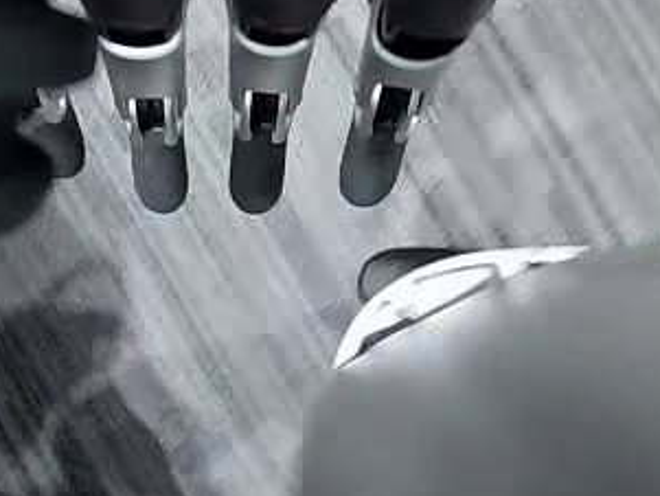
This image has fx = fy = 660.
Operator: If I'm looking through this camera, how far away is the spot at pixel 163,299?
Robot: 59.6 cm
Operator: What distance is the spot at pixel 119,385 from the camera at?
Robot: 59.2 cm
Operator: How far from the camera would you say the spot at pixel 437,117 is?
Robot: 60.4 cm
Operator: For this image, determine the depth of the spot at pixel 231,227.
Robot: 59.9 cm
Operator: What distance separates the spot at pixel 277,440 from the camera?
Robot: 58.5 cm
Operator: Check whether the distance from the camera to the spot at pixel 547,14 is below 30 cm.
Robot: No
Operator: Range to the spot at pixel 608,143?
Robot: 59.8 cm
